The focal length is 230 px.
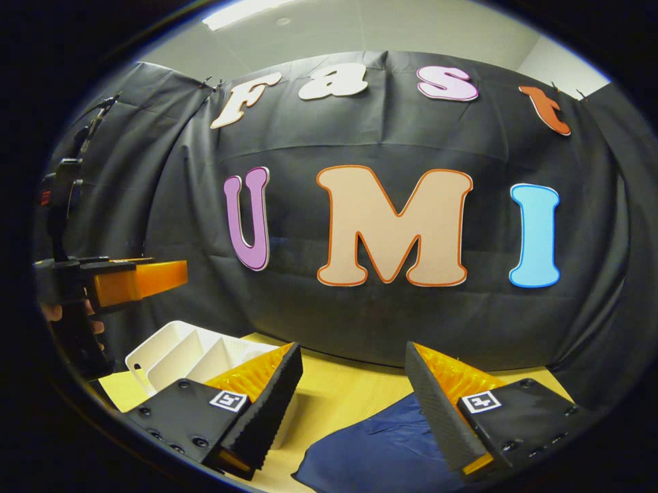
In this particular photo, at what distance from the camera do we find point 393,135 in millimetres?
449

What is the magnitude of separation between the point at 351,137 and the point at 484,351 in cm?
72.5

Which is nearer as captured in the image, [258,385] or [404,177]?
[258,385]

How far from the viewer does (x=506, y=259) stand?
1.194ft

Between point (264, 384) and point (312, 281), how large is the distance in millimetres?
457

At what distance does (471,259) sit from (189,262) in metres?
0.894

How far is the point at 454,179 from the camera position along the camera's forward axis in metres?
0.392

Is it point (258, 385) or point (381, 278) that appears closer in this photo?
point (258, 385)

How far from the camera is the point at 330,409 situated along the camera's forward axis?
36.9 centimetres

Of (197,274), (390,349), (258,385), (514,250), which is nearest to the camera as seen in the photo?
(258,385)

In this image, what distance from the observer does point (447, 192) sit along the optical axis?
397 millimetres

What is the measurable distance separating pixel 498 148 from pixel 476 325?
501 millimetres

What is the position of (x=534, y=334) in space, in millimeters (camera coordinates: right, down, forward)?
(537, 269, 338)

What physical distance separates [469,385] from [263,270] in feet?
1.884

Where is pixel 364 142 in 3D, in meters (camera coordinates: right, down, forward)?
(0.076, -0.287, 0.472)

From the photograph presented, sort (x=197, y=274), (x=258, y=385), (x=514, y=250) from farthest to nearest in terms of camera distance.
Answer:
(x=197, y=274) > (x=514, y=250) > (x=258, y=385)

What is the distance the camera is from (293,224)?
53.2 cm

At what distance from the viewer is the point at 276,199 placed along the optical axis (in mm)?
538

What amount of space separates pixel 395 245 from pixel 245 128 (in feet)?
1.920

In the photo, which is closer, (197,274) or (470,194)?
(470,194)

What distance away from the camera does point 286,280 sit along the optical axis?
567mm

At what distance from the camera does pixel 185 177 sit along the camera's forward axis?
63.4 centimetres

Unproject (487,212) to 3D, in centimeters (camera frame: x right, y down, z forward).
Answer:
(33.8, -8.8, 37.7)
